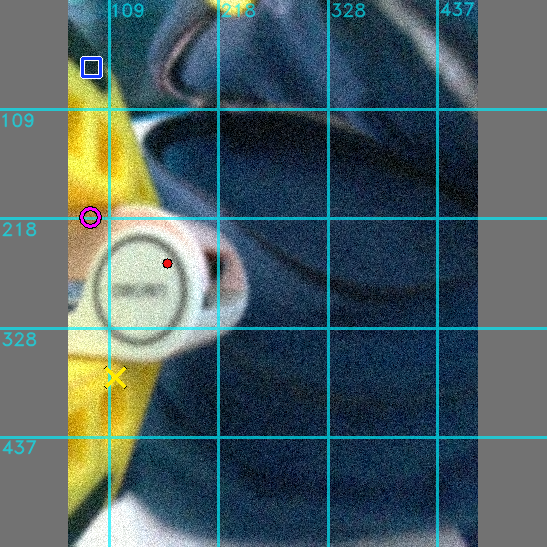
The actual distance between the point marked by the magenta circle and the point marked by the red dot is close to 2.3 cm.
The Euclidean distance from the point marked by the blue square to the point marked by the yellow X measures 5.7 cm.
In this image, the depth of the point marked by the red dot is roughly 6.3 cm.
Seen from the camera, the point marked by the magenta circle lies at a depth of 7.1 cm.
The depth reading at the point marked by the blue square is 5.8 cm.
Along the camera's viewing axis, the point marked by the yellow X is 6.5 cm out.
